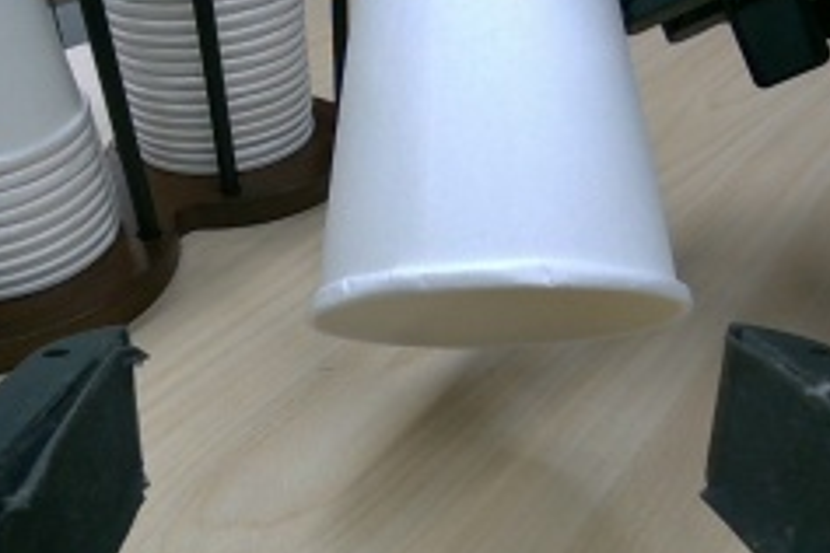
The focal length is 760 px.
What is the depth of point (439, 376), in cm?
21.2
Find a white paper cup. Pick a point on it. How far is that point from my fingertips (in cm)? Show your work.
Where the fingertips would meet: at (433, 356), depth ≈ 11.2 cm
White paper cup: at (495, 239), depth ≈ 12.1 cm
Forward = object depth - fingertip depth = 12.1 - 11.2 = 0.9 cm
Right of the fingertips ≈ 1.1 cm
Down from the fingertips ≈ -1.8 cm
Distance = √(forward² + right² + down²) = √(0.9² + 1.1² + (-1.8)²) = 2.3 cm
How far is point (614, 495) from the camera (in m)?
0.178
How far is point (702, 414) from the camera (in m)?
0.199
